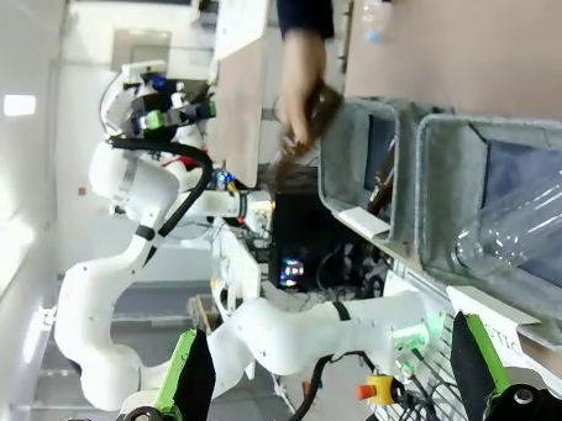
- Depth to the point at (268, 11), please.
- 1750 millimeters
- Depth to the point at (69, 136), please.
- 5626 millimeters
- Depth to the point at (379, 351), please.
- 941 millimeters
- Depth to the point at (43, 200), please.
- 5019 millimeters
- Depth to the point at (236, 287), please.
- 2366 millimeters
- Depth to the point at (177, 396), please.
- 111 millimeters
